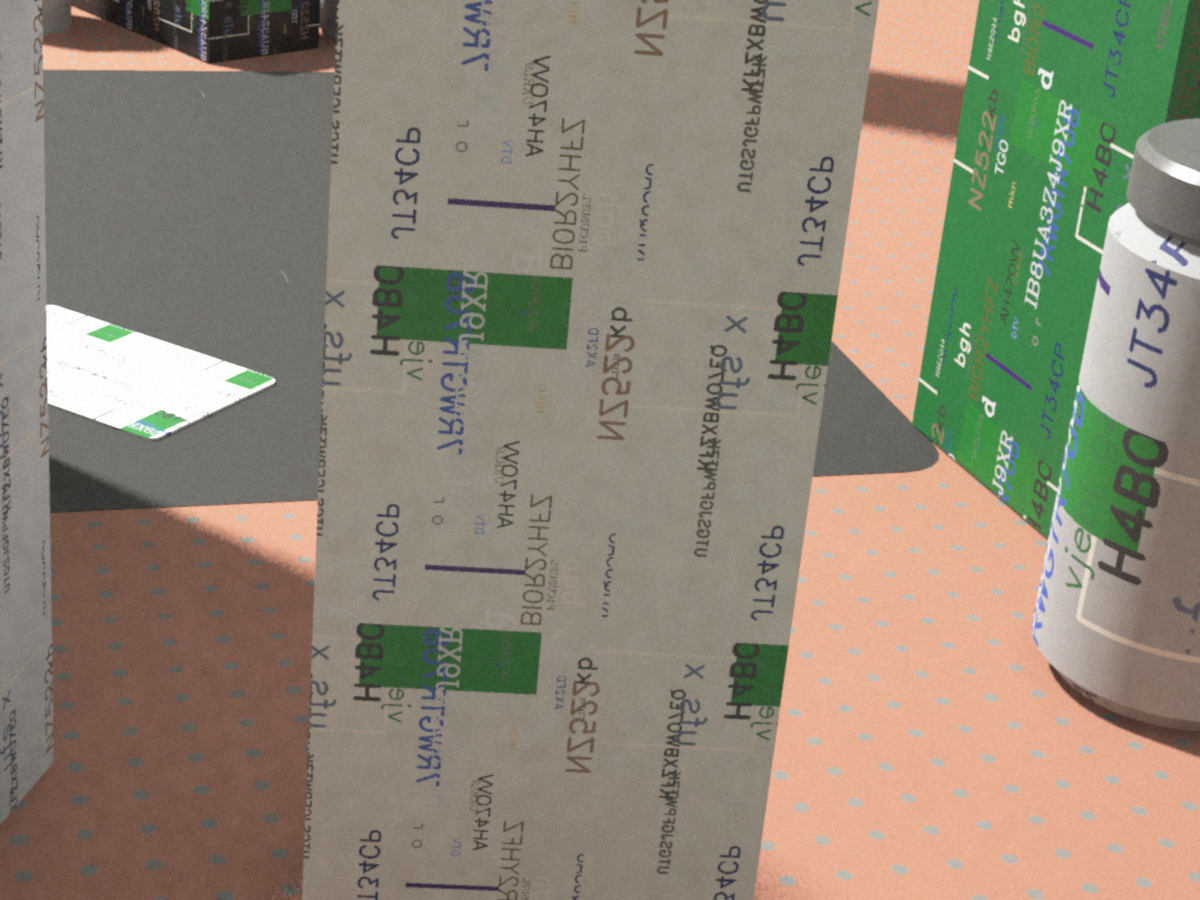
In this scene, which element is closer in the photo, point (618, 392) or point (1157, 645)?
point (618, 392)

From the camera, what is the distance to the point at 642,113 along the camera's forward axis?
29.9cm

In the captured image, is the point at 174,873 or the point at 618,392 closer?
the point at 618,392

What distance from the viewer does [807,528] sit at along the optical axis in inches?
22.76

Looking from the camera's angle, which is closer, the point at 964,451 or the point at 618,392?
the point at 618,392

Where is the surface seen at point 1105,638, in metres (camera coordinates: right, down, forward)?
(0.111, 0.042, 0.495)

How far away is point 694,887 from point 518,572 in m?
0.062

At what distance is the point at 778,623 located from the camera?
0.333 metres

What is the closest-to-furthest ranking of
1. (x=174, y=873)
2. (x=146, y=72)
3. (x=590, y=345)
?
(x=590, y=345) < (x=174, y=873) < (x=146, y=72)

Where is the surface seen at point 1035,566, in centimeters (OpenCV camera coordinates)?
(11.0, 3.0, 57.0)

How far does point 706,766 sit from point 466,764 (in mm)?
37

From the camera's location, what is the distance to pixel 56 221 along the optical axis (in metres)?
0.738

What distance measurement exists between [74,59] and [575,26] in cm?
66.5

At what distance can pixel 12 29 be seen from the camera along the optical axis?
377 mm

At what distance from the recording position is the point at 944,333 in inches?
24.55

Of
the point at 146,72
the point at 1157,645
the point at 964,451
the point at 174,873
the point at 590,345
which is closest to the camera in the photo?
the point at 590,345

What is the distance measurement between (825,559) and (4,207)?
0.814 feet

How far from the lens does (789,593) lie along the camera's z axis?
33.1cm

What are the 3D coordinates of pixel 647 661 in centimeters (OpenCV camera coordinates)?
(0.7, 3.1, 33.4)

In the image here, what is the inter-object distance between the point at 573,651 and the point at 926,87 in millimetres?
705

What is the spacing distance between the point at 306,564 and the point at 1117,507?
0.190m

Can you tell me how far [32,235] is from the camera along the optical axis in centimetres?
39.8

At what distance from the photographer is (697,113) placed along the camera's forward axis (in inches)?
11.79
